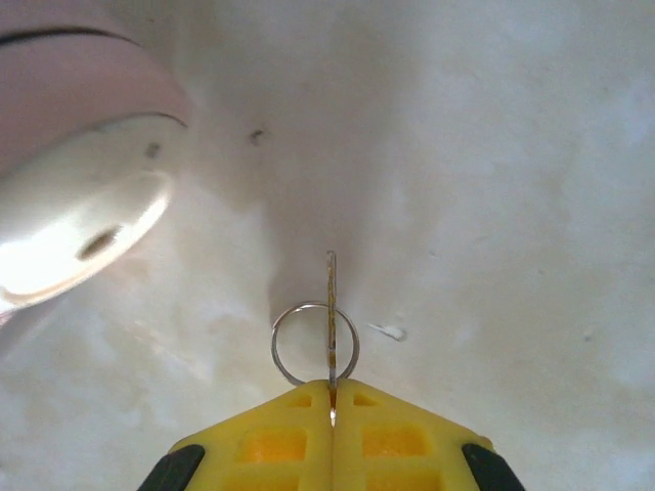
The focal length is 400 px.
What's the spatial distance between the spot at <608, 332> and the spot at <203, 192>? (in meters)
0.105

How far from the camera would you say the spot at <487, 36> is? (in meters)
0.093

How far is the spot at <203, 192> from me, looking through this camera? (in meters)
0.096

